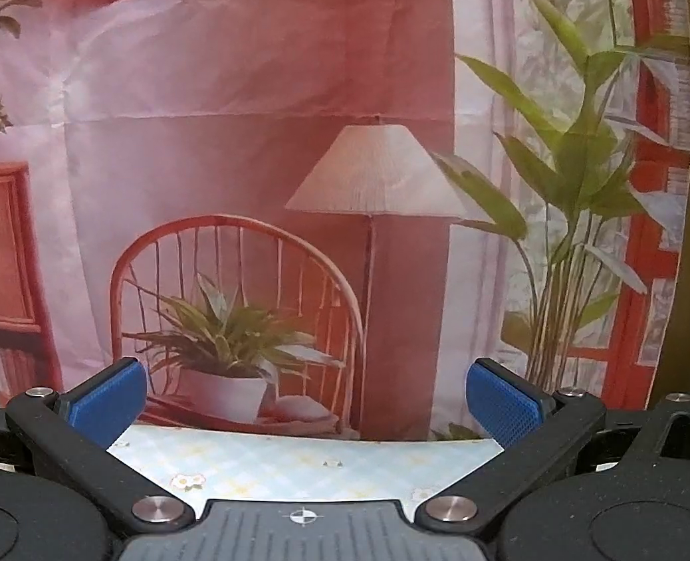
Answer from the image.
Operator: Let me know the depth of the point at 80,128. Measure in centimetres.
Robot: 61
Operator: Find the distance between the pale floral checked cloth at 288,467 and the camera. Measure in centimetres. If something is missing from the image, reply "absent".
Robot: 61
